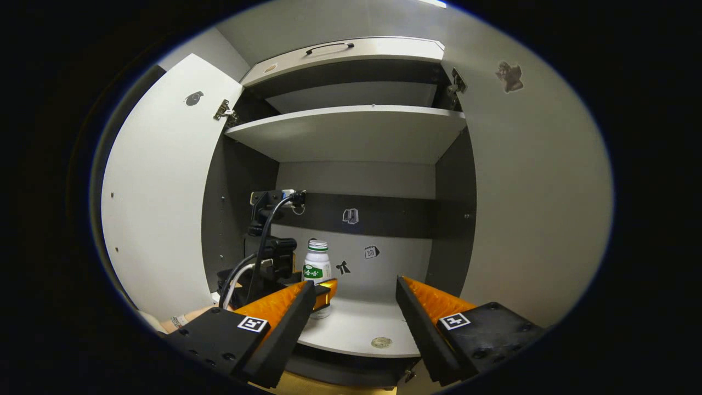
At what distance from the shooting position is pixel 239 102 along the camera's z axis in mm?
295

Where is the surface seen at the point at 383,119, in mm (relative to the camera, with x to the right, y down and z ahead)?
(52, -156, 257)

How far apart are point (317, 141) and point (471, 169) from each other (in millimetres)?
320

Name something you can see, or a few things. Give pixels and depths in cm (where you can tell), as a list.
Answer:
- cabinet (351, 181): 47.4 cm
- small round disc (381, 342)

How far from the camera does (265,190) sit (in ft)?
1.587

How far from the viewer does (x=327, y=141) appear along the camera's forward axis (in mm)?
363

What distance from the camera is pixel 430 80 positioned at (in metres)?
0.270

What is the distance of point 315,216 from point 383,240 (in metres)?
0.202

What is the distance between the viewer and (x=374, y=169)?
0.466 m

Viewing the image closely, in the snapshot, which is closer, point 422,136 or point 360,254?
point 422,136

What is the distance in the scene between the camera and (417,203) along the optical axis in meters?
0.432

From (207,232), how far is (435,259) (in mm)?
528

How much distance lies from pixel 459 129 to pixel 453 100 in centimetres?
6.2

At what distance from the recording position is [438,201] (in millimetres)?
392

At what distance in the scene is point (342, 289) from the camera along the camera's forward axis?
1.465 ft

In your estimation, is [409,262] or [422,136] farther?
[409,262]

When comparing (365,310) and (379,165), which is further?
(379,165)

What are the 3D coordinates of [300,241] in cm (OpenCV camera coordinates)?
(-15.0, 13.2, 48.3)
